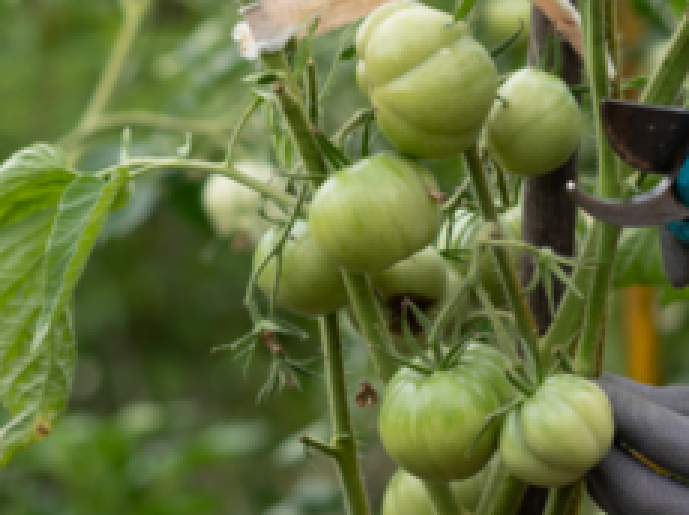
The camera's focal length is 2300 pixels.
The unripe tomato at (426, 79) has a depth from the camera of 903 mm.
The cluster of green tomatoes at (417, 270) sits 985 mm from the camera.
The spot at (540, 121) lies at roughly 942 mm from the camera.
Taking depth into account, the unripe tomato at (426, 79) and the cluster of green tomatoes at (417, 270) are 114 mm apart.
